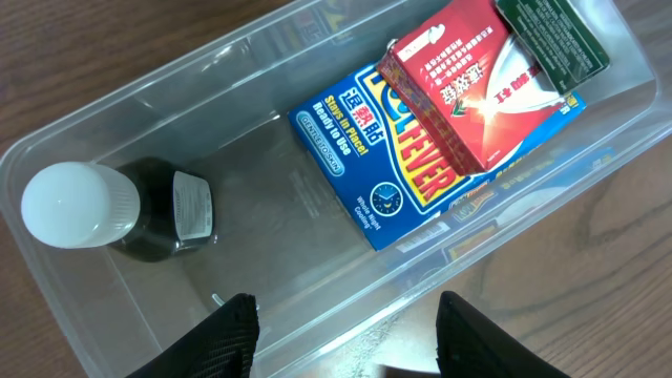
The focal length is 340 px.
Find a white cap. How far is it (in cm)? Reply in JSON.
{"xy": [80, 201], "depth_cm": 11.2}
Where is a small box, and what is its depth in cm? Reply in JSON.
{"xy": [463, 72], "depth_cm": 18.8}
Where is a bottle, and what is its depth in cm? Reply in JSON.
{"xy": [137, 208], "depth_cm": 13.1}
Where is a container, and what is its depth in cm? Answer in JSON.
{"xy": [196, 116], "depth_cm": 16.9}
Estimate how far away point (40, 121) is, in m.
0.225
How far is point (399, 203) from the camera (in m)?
0.209
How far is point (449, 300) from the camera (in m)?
0.085
